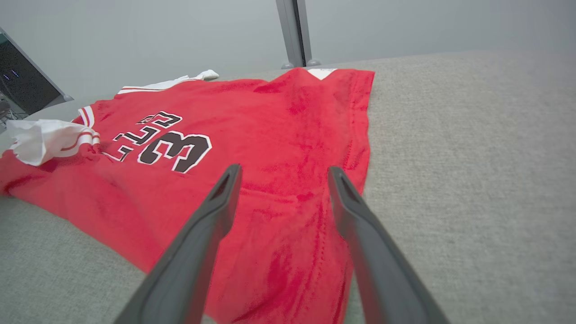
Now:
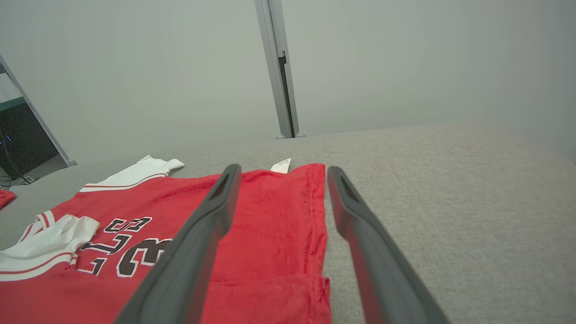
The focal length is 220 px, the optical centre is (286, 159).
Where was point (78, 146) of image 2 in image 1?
[69, 81]
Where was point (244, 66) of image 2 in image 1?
out of view
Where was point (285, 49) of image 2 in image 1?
out of view
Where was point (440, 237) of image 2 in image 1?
[523, 284]
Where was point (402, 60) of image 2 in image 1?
out of view
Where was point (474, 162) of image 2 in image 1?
out of view
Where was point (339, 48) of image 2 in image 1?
out of view
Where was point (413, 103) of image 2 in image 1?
[475, 16]
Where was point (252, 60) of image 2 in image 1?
out of view
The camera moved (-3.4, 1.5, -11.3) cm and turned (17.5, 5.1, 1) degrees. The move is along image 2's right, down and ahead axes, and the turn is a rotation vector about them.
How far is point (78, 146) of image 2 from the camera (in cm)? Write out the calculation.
Match in image 1: (69, 81)
Lens distortion: too large to triangulate
Estimated depth ≈ 90.6 cm
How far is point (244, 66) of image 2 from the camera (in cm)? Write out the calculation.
Match in image 1: out of view, so can't triangulate
Estimated depth ≈ 65.5 cm
